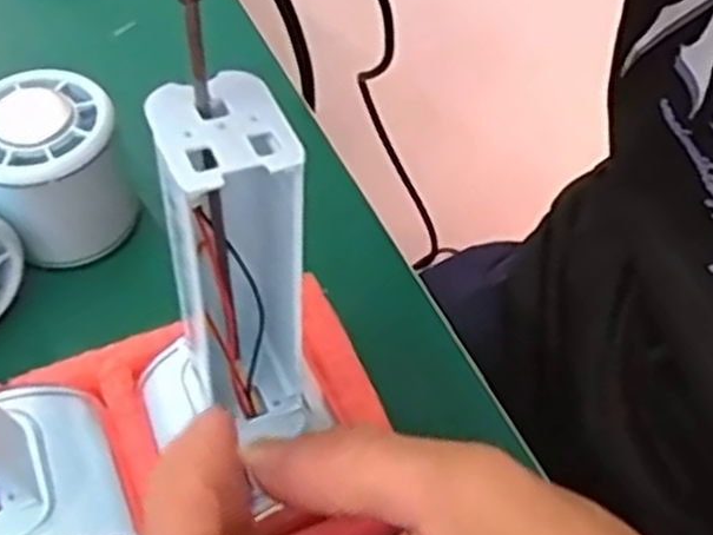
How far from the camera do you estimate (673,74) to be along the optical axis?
316 millimetres

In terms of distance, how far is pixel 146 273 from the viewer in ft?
1.222

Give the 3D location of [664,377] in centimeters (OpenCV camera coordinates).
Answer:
(11.7, 4.2, 34.7)

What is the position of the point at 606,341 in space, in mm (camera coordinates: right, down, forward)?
(104, 31, 379)

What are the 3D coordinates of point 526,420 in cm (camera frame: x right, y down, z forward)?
(7.6, 6.9, 41.0)

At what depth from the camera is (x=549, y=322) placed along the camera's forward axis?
0.423 metres

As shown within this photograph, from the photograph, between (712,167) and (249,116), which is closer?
(249,116)

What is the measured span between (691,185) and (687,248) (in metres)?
0.023

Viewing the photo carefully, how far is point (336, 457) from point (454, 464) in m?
0.024

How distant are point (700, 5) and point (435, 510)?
20.0cm

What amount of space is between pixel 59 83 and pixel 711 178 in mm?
239

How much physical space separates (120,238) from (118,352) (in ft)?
0.284

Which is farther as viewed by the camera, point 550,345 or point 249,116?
point 550,345

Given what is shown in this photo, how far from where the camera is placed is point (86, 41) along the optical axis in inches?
18.08

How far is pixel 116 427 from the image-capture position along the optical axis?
27.3cm

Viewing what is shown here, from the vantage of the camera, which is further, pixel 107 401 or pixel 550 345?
pixel 550 345

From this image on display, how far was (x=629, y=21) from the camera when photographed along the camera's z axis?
12.97 inches

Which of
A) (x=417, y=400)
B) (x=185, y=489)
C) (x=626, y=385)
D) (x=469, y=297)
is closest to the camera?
(x=185, y=489)

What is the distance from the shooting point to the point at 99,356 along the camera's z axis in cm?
28.7

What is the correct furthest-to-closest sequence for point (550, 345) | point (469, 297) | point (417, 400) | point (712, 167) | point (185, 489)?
1. point (469, 297)
2. point (550, 345)
3. point (712, 167)
4. point (417, 400)
5. point (185, 489)

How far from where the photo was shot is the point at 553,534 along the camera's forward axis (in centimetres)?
17.7

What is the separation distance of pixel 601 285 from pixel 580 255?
0.024m

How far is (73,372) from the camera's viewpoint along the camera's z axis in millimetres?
282
